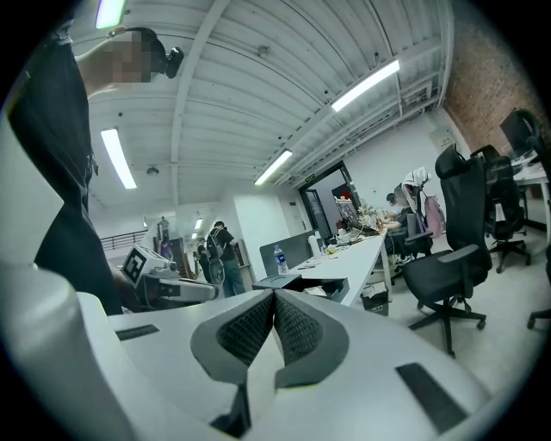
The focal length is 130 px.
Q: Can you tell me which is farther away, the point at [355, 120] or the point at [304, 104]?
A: The point at [355, 120]
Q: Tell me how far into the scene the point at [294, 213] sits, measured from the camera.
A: 4.02 meters
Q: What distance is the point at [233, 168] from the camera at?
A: 2.62 meters
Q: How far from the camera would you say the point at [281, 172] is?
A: 3.32 meters
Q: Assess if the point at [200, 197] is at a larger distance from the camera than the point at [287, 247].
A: Yep
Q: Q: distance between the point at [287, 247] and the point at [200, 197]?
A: 3.30 meters
